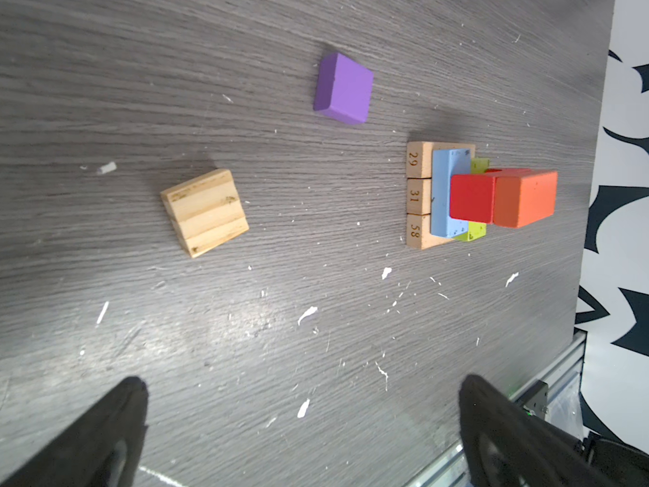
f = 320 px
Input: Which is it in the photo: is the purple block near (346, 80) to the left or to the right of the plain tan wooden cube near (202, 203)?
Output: right
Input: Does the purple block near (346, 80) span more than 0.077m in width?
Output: no
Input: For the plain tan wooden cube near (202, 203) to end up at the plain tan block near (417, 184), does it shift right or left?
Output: right
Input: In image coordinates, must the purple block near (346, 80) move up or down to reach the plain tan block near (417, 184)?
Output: down
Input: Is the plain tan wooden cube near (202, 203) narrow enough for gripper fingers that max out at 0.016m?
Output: no
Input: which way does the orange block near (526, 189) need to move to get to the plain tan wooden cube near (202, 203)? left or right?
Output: left
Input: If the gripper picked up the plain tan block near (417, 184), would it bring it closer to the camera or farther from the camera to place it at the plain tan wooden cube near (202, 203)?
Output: closer
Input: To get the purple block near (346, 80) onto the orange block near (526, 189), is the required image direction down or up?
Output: down
